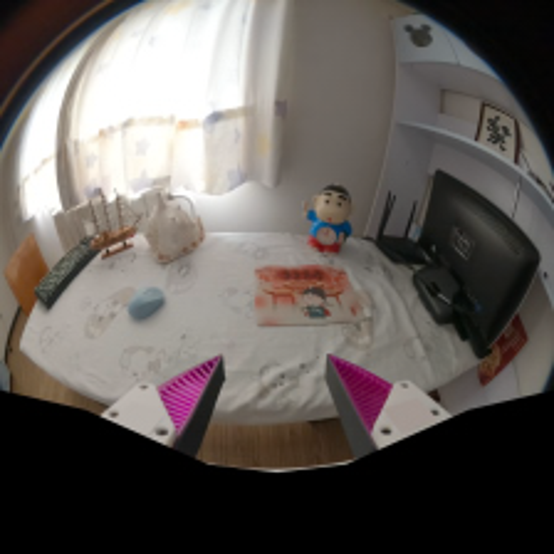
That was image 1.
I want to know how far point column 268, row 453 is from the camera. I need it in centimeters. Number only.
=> 77.4
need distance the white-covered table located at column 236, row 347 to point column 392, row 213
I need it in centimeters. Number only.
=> 93.3
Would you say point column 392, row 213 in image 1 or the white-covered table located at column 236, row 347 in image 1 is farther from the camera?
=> point column 392, row 213 in image 1
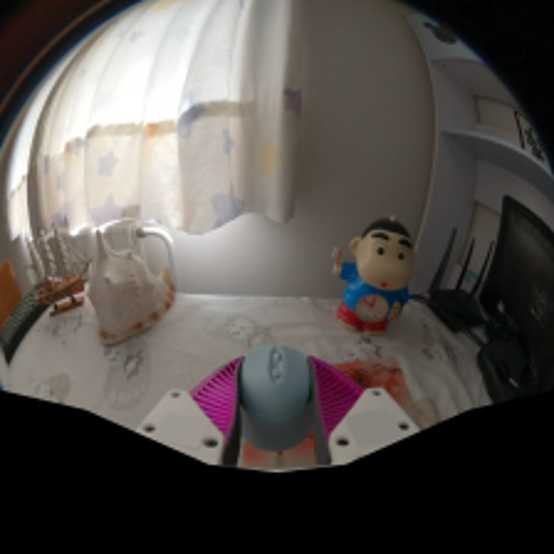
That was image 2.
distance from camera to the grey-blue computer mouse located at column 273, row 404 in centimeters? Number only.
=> 10.7
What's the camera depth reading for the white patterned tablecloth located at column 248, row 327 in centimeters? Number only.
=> 39.2
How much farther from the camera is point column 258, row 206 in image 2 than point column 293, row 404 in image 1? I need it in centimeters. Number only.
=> 23.9
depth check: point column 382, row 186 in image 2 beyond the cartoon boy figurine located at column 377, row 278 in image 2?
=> Yes.
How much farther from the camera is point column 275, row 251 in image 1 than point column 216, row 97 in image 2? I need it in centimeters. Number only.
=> 33.0
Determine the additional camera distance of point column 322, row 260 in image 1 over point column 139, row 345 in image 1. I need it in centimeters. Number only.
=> 29.0
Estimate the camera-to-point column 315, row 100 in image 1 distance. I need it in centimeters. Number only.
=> 61.6
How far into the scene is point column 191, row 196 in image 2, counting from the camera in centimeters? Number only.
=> 44.2
